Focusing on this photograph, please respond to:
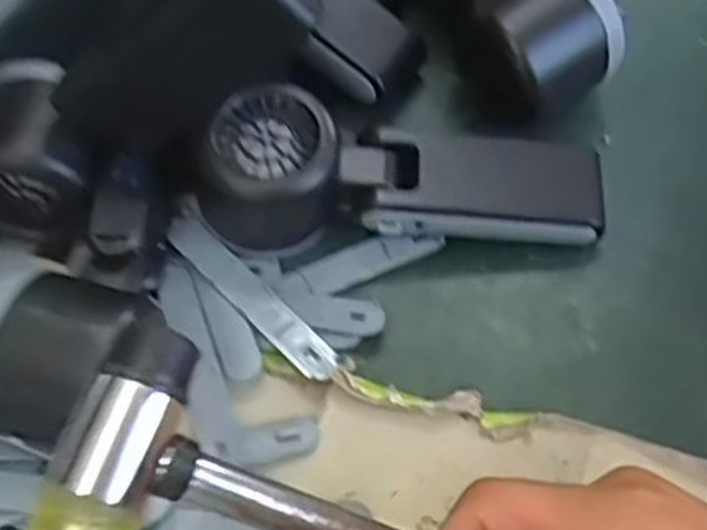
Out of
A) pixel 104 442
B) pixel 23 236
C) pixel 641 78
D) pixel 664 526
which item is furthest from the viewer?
pixel 641 78

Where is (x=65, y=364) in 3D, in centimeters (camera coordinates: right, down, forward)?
(-10.2, 3.5, 30.2)

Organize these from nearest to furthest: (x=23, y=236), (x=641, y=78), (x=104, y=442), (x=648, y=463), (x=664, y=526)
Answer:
(x=104, y=442), (x=664, y=526), (x=648, y=463), (x=23, y=236), (x=641, y=78)

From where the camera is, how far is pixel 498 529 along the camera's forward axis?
0.810 feet

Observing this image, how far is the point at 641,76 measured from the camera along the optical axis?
0.395 metres

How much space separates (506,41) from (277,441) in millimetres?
183

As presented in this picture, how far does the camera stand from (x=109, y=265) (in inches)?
12.85

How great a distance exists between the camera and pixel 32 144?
32.7 cm

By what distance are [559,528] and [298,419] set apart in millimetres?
119

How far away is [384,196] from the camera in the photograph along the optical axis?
33.8cm

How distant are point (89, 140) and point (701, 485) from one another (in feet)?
0.880

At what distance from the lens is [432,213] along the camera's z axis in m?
0.338

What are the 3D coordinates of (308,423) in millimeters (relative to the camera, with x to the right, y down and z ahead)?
(-17, 61, 325)

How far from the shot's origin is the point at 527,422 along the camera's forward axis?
31.8 centimetres

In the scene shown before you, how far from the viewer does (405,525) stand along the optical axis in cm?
31.2

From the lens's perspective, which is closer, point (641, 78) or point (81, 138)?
point (81, 138)

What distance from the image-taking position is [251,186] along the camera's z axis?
32.2 centimetres

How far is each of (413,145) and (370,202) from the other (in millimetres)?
31

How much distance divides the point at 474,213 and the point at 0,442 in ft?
0.654

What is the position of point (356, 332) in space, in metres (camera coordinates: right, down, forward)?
(0.001, 0.027, 0.337)

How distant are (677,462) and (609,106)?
167 millimetres

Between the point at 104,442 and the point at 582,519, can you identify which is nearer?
the point at 104,442

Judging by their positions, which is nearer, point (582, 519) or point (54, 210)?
point (582, 519)
